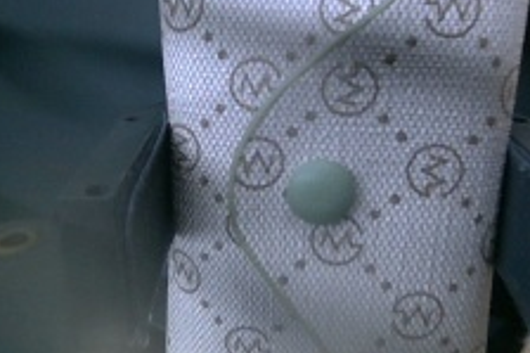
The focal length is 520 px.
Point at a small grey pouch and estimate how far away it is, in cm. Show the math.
Position in the image: (339, 169)
Edge pixels: (173, 130), (507, 130)
Size in pixels = 507 − 173 = 334 px
Actual size ≈ 4.9 cm
Depth = focal length × actual size ÷ size in pixels = 520 × 4.9 ÷ 334 = 7.6 cm
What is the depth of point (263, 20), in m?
0.072
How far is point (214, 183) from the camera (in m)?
0.079
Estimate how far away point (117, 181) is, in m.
0.069
